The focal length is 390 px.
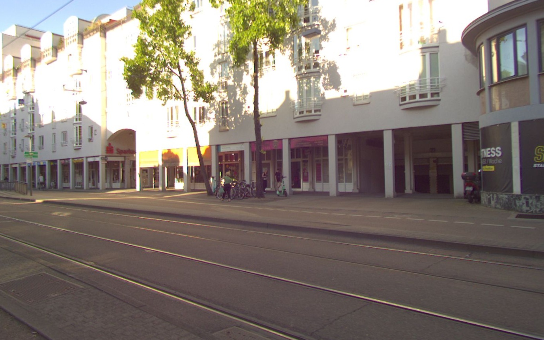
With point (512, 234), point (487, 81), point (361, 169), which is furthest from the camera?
point (361, 169)

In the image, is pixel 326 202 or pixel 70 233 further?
pixel 326 202

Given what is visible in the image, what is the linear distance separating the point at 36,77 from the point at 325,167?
42.6m

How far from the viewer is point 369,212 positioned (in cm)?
1631

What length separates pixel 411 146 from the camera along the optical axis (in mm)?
23034

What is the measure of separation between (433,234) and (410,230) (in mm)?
688

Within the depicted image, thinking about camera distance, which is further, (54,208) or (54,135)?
(54,135)

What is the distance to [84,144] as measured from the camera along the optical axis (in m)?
41.2

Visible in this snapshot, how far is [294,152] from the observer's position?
92.0ft

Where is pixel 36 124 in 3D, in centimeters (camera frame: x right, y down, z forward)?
(-3048, -571, 4925)

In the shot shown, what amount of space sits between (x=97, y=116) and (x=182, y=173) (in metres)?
11.7

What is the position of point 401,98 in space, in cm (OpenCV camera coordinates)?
(655, -358, 2032)

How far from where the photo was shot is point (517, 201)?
44.3ft

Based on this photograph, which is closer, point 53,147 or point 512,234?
point 512,234

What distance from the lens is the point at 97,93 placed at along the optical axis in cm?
3948

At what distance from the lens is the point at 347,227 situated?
10.4 meters

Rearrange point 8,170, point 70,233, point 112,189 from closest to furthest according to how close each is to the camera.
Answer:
point 70,233 < point 112,189 < point 8,170

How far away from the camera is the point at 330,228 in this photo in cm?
1035

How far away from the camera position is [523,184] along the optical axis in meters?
13.3

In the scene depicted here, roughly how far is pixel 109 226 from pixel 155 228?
1.95 m

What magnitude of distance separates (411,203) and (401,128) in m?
3.84

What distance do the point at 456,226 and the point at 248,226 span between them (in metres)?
5.67

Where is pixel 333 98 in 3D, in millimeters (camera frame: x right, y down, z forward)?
(3491, -3981, 22690)
